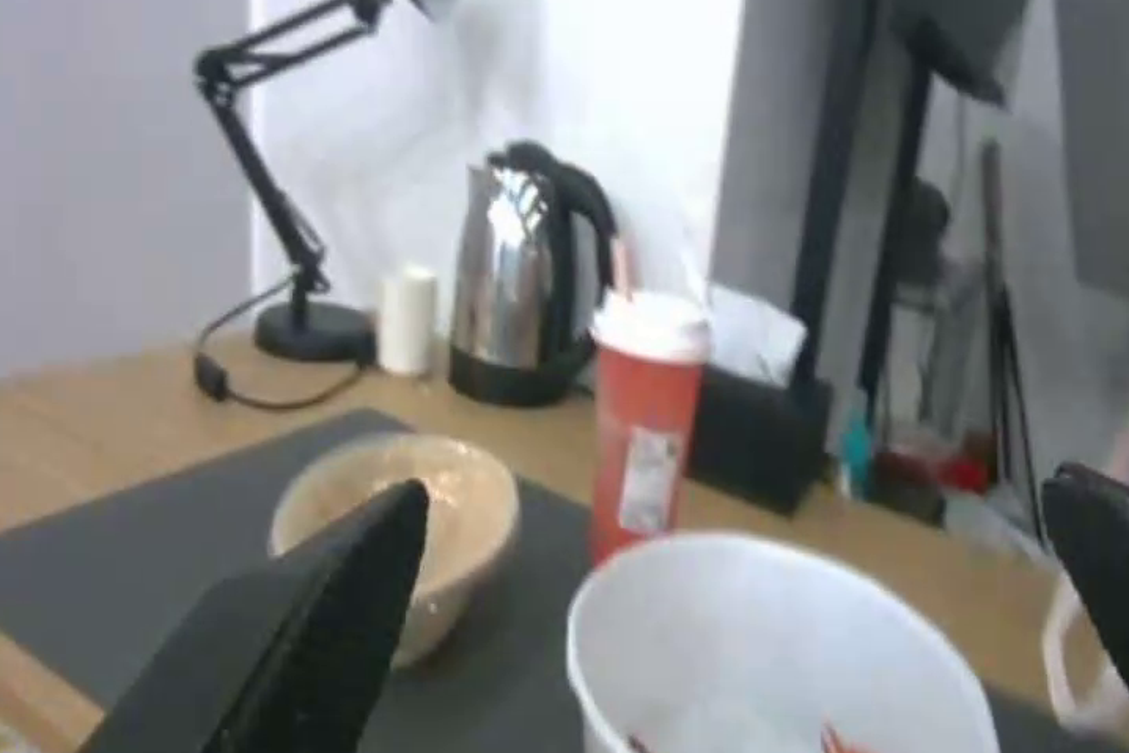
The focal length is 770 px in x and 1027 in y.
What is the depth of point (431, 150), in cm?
111.9
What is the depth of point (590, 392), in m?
1.057
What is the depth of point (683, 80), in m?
0.929
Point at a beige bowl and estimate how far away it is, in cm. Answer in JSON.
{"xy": [474, 491], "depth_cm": 61.9}
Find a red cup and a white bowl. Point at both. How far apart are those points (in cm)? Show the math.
Red cup: at (651, 334), depth ≈ 52.5 cm
White bowl: at (761, 637), depth ≈ 52.5 cm
Offset across the image ≈ 17.4 cm
Depth offset = 52.5 - 52.5 = 0.0 cm
Total distance = √(offset across the image² + depth offset²) = √(17.4² + 0.0²) = 17.4 cm
